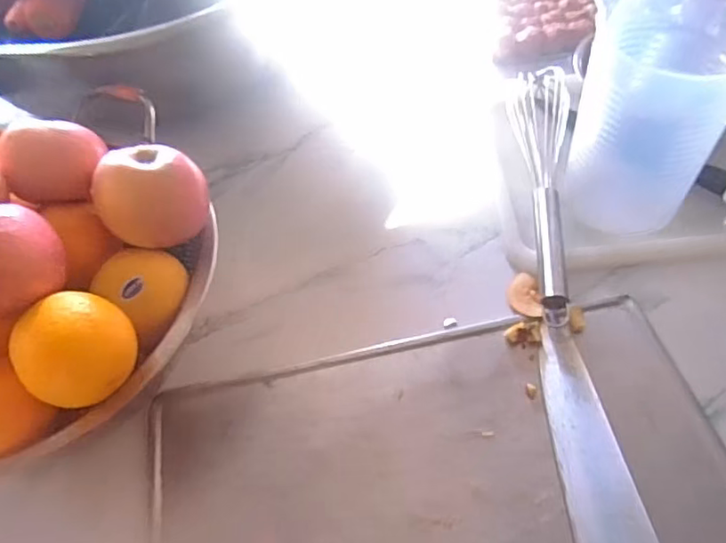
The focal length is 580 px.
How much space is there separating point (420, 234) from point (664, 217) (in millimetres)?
243

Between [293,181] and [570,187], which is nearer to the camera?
[570,187]

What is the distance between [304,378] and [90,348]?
0.630ft

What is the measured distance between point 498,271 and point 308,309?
195 millimetres

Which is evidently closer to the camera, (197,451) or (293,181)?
(197,451)

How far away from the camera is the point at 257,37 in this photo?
733mm

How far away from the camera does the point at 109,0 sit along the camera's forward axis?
0.72 metres

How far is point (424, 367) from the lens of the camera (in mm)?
526

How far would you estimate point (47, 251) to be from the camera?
0.41m

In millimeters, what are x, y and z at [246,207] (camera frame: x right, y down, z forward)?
(-130, -72, 654)

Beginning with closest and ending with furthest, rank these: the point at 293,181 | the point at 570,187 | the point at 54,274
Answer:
1. the point at 54,274
2. the point at 570,187
3. the point at 293,181

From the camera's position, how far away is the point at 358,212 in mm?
646

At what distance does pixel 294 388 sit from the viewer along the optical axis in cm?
51.9

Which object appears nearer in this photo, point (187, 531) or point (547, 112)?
point (187, 531)

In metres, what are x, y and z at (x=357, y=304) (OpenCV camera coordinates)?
(-0.006, 0.033, 0.590)

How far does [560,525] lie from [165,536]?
305mm

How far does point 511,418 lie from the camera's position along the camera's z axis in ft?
1.63

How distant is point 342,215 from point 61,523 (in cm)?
38.5

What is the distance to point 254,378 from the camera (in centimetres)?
53.3

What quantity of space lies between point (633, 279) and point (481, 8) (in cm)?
47.0

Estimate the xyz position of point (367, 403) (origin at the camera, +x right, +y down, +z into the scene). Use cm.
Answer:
(0.4, 11.4, 50.7)

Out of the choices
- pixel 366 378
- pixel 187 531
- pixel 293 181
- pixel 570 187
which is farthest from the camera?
pixel 293 181

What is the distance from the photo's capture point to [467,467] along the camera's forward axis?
0.47m
